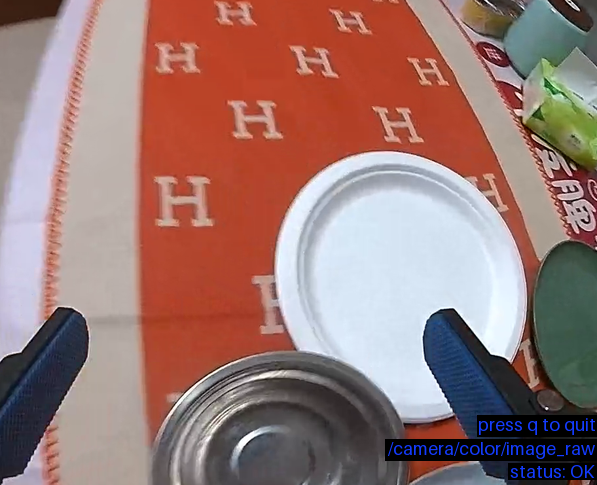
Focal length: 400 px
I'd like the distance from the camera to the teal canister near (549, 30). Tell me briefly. 432 millimeters, roughly.
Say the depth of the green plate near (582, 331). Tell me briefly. Approximately 351 millimeters.
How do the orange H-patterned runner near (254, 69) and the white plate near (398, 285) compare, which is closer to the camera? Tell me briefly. the white plate
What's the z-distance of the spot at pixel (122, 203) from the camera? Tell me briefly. Roughly 314 millimeters from the viewpoint.
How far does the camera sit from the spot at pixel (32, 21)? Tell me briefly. Around 1310 millimeters.
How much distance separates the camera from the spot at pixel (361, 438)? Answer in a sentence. Its depth is about 259 millimeters.
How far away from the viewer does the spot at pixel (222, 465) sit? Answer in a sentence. It's about 232 millimeters away.
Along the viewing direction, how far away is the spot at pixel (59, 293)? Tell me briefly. Roughly 272 millimeters.
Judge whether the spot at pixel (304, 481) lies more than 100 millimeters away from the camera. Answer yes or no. Yes
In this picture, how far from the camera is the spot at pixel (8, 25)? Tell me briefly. Looks like 1280 millimeters.
